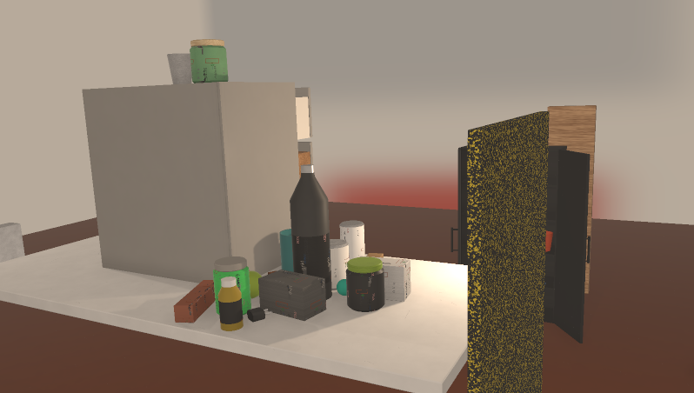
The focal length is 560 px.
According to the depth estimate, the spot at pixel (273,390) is 2.38 m from the camera.
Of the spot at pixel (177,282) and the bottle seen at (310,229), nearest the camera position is the bottle seen at (310,229).
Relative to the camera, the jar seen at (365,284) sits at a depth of 1.21 m.
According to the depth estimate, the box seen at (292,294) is 1.19 m from the camera.
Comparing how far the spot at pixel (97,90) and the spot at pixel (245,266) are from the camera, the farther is the spot at pixel (97,90).
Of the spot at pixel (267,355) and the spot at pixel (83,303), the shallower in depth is the spot at pixel (267,355).
